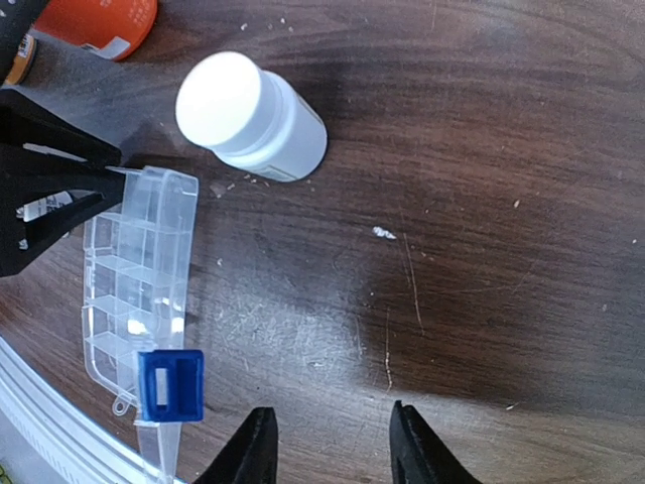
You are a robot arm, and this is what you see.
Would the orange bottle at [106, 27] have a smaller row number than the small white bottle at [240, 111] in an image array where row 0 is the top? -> yes
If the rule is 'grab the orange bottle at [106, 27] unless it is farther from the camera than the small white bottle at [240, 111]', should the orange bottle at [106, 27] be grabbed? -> no
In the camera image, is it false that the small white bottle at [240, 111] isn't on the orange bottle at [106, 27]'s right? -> yes
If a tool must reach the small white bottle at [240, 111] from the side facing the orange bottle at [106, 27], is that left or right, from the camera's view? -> left
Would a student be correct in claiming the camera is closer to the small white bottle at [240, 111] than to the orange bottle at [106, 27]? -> yes
